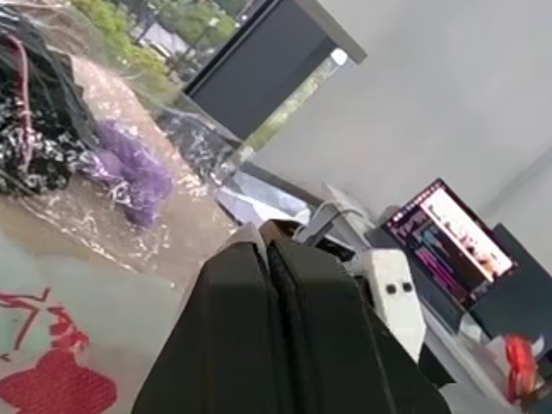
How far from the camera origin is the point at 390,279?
13.76 inches

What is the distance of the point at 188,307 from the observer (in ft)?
0.25

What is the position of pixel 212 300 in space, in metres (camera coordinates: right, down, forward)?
(-0.007, 0.010, 0.074)

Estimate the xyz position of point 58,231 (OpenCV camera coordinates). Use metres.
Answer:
(-0.150, 0.017, 0.454)

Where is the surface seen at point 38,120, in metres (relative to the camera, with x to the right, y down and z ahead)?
(-0.161, -0.059, 0.444)

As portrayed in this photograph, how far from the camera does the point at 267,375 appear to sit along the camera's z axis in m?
0.07

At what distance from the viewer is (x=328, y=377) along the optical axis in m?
0.07

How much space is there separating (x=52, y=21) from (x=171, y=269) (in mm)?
222

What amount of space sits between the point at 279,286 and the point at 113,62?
573mm

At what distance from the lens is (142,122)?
0.60 meters

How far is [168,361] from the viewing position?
0.07 meters

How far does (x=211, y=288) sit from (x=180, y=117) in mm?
581

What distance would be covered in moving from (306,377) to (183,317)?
0.02m

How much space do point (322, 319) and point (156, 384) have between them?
18 millimetres

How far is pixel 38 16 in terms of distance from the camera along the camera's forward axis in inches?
20.30

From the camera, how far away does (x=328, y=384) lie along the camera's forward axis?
0.06 metres

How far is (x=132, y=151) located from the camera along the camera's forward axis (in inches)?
21.90
